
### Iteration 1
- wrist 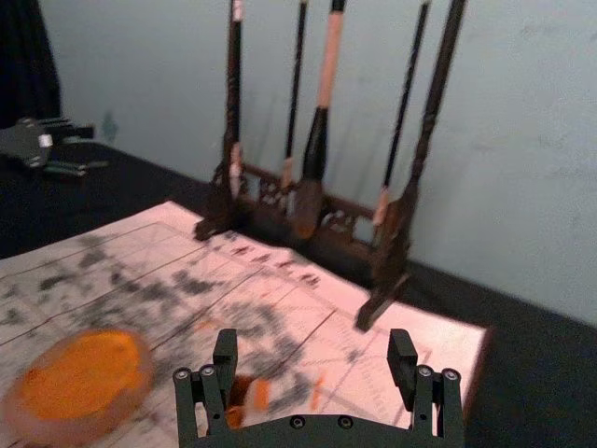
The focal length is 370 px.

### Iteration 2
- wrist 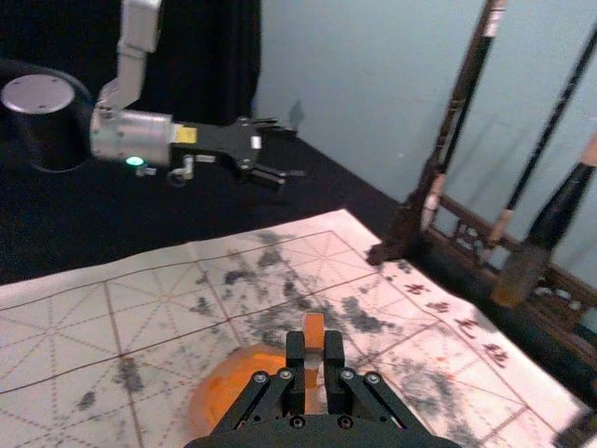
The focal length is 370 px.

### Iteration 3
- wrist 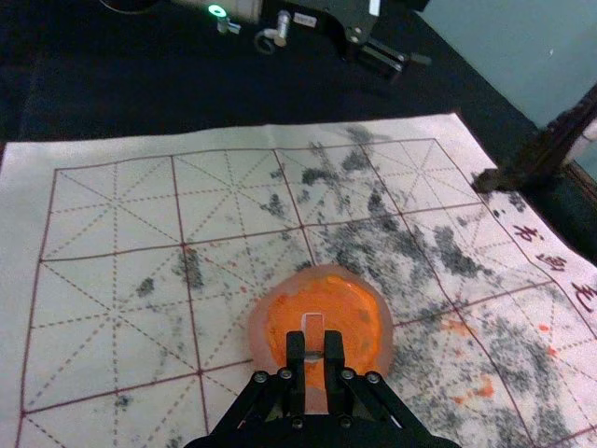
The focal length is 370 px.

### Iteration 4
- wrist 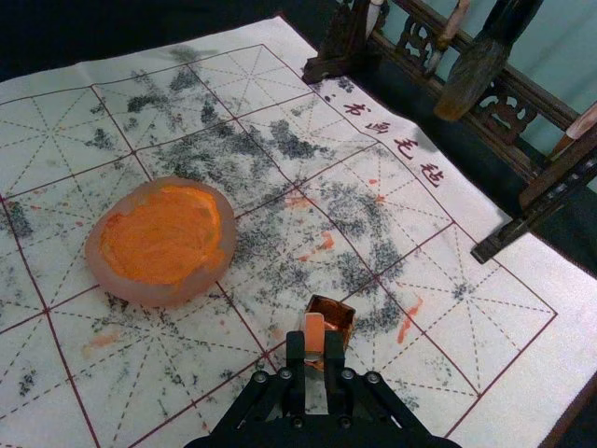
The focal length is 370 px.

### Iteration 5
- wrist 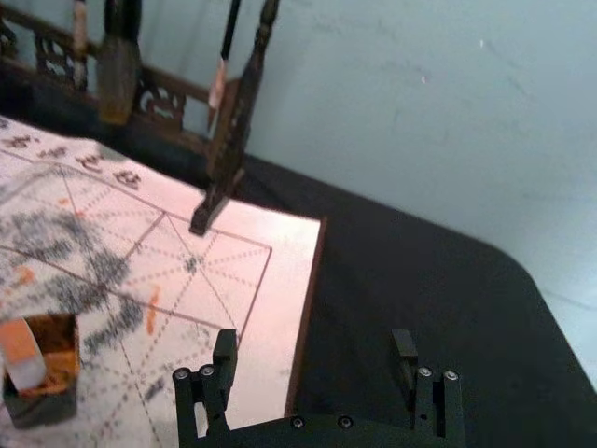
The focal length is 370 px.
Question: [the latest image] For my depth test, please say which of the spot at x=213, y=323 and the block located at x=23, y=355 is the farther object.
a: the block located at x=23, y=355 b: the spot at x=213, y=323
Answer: b

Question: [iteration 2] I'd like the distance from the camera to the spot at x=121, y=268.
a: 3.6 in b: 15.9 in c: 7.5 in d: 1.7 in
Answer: b

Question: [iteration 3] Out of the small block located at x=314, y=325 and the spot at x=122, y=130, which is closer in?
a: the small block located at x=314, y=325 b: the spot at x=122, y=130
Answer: a

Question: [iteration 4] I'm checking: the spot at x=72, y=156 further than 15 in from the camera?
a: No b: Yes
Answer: a

